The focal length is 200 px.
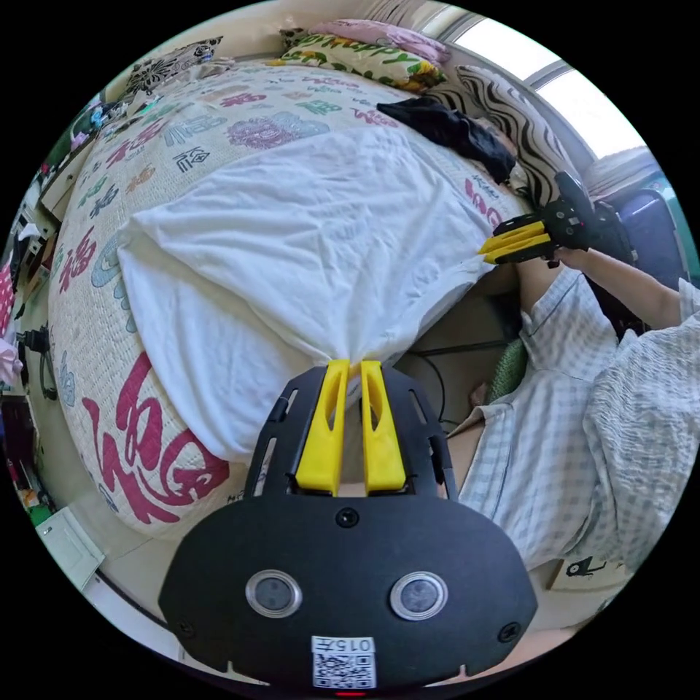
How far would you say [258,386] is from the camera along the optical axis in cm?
15.7

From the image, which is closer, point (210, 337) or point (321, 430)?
point (321, 430)

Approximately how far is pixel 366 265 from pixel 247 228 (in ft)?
0.426

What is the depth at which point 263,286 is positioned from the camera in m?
0.156

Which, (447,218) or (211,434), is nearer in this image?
(211,434)

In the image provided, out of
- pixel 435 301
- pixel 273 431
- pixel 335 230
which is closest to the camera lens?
pixel 273 431

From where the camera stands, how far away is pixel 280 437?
74 mm

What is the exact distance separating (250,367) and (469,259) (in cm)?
32.9

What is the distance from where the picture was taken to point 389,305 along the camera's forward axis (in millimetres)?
209

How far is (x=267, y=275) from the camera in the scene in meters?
0.160

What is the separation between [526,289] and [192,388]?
0.541m

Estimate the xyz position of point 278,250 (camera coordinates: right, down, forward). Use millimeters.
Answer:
(-69, -101, 171)

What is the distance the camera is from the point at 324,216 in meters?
0.192

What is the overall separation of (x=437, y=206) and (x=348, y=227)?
0.539 feet

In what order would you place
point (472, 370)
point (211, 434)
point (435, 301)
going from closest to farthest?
1. point (211, 434)
2. point (435, 301)
3. point (472, 370)

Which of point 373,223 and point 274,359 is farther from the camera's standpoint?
point 373,223

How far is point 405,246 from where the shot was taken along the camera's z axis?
220 millimetres

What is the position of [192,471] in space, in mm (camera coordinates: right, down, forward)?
(-139, 99, 128)

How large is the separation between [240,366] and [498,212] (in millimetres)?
578

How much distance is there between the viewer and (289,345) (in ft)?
0.553

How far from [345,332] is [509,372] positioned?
27.2cm

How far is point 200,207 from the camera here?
0.511ft

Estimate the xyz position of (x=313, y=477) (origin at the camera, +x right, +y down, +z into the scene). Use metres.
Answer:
(-0.013, 0.040, 0.061)
